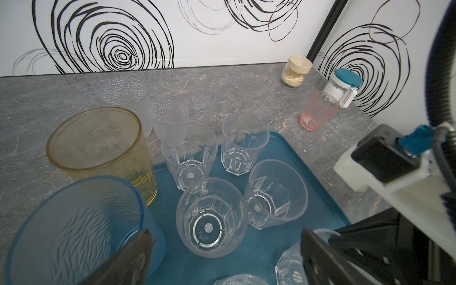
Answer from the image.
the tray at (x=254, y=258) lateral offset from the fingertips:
4 cm to the right
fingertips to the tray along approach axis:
8 cm
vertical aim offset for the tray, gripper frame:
17 cm down
